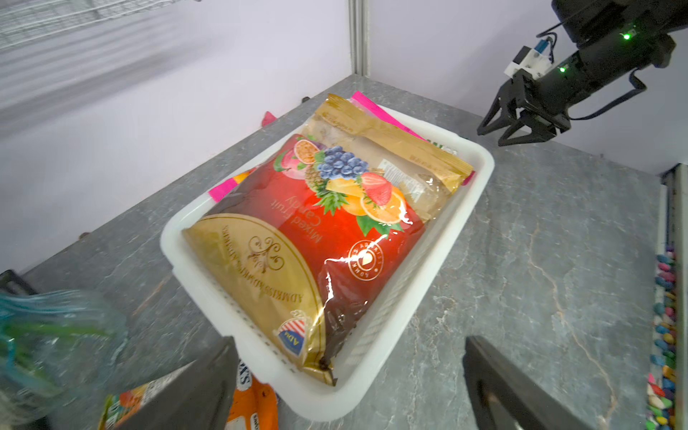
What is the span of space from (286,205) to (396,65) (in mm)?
593

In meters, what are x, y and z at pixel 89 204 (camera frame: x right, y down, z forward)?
(-0.424, -0.012, 0.397)

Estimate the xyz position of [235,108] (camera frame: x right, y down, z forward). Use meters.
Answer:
(-0.240, -0.208, 0.517)

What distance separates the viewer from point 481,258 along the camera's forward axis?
13.73 inches

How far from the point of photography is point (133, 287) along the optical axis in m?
0.344

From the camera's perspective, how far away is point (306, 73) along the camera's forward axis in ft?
2.033

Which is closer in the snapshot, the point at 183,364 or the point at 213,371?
the point at 213,371

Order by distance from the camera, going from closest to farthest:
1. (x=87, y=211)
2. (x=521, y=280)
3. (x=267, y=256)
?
(x=267, y=256) < (x=521, y=280) < (x=87, y=211)

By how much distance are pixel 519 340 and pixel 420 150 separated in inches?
9.45

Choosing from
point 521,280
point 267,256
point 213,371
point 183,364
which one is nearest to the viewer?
point 213,371

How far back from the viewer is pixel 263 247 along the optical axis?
22.1 cm

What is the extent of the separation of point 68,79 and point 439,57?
679mm

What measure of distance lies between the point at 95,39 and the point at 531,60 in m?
0.607

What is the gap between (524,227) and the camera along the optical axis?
1.239ft

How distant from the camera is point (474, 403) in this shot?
0.087 meters

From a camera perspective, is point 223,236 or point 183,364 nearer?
point 223,236

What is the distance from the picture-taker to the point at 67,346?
0.800 feet

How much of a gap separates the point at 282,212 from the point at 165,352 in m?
0.231

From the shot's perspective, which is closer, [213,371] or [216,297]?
[213,371]

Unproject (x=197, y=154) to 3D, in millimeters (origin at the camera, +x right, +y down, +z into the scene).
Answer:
(-307, -110, 495)

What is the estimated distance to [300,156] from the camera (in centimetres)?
27.1

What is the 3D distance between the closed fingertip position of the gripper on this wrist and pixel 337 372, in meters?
0.136

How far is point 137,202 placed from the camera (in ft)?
1.464

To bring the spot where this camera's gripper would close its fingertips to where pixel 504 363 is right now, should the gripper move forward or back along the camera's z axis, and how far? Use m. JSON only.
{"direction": "back", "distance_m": 0.019}

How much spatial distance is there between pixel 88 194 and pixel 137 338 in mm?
252

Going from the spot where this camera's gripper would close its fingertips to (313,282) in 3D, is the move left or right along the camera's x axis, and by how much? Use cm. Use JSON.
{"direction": "left", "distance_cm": 2.9}

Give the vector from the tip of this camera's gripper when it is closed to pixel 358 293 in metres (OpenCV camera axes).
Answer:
(0.010, 0.018, 0.122)
